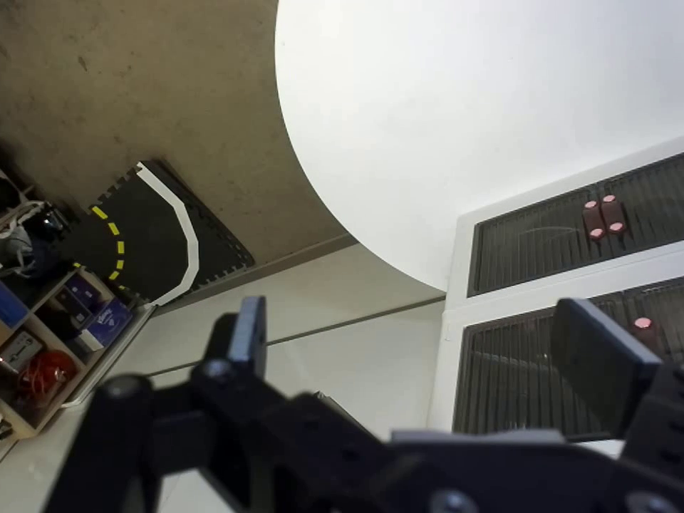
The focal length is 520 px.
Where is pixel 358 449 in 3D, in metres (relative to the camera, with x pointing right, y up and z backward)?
(0.003, -0.031, -0.085)

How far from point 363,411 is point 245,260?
126.6cm

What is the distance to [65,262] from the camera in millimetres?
2549

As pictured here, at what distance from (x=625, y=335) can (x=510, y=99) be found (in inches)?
31.28

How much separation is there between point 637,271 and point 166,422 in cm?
67.3

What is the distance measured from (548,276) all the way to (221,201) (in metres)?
1.61

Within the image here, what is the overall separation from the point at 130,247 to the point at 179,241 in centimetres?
28.0

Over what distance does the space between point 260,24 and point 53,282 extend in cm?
163.4

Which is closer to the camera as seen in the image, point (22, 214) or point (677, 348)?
point (677, 348)

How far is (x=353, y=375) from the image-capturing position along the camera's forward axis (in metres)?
1.23

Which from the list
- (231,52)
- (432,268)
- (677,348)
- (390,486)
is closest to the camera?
(390,486)

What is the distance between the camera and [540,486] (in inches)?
3.46

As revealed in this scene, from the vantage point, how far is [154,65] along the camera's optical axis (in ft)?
6.06

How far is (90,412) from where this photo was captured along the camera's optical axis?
9.6 centimetres

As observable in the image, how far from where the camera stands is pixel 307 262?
1859 millimetres

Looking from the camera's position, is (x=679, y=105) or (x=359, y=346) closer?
(x=679, y=105)

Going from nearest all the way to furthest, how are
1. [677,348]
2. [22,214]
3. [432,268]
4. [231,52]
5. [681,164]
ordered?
1. [677,348]
2. [681,164]
3. [432,268]
4. [231,52]
5. [22,214]

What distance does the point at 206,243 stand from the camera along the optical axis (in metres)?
2.25

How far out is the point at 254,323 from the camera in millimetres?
137

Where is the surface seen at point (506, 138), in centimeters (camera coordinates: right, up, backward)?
(27.5, 19.8, -89.8)

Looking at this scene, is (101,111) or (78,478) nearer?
(78,478)

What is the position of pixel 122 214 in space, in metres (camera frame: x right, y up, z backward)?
(-0.981, 0.186, -2.277)

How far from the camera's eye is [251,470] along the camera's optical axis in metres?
0.10
